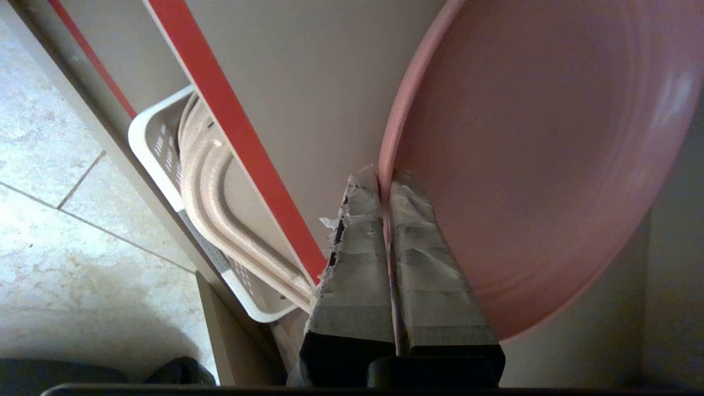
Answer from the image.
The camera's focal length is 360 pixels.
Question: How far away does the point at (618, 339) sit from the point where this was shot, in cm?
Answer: approximately 35.2 cm

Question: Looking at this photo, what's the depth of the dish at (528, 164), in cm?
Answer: approximately 19.3 cm

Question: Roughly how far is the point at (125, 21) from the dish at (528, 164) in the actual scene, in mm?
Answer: approximately 480 mm

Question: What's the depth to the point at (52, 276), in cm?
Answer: approximately 53.3 cm

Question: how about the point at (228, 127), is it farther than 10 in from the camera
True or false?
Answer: false

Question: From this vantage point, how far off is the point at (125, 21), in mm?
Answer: approximately 429 mm

